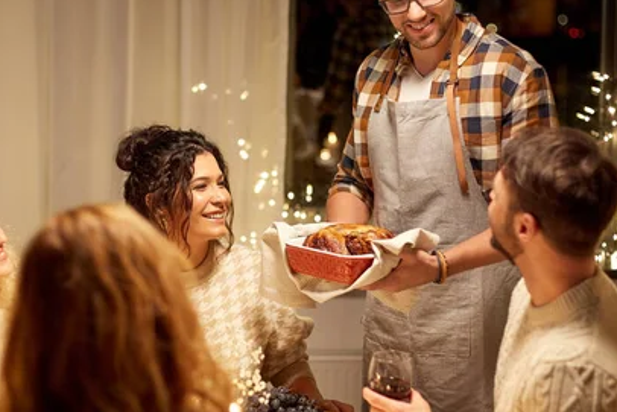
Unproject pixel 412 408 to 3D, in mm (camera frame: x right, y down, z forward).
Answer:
(184, 358, 2013)

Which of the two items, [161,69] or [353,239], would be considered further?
[161,69]

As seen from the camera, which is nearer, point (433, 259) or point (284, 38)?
point (433, 259)

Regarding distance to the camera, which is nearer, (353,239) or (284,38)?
(353,239)

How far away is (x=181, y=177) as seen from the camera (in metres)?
2.80

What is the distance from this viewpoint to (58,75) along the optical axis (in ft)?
12.0

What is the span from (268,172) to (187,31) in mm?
526

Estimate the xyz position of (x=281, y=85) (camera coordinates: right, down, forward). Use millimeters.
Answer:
(-87, -393, 3683)

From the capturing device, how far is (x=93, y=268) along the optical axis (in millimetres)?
1236

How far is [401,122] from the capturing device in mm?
2860

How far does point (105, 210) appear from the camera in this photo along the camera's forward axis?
1.28 m

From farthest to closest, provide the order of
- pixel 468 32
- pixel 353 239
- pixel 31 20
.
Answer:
pixel 31 20, pixel 468 32, pixel 353 239

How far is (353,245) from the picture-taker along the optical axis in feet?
7.76

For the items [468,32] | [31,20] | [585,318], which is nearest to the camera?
[585,318]

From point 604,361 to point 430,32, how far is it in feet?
3.98

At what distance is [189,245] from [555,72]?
1909mm

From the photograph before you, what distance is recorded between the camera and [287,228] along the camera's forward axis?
2472 mm

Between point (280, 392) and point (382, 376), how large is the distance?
0.43 m

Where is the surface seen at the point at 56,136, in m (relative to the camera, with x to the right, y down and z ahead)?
(-0.82, -0.23, 3.67)

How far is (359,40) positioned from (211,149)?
55.0 inches

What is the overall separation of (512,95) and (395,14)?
1.13 ft

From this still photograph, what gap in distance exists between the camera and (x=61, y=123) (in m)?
3.66

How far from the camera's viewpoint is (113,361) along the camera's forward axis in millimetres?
1220
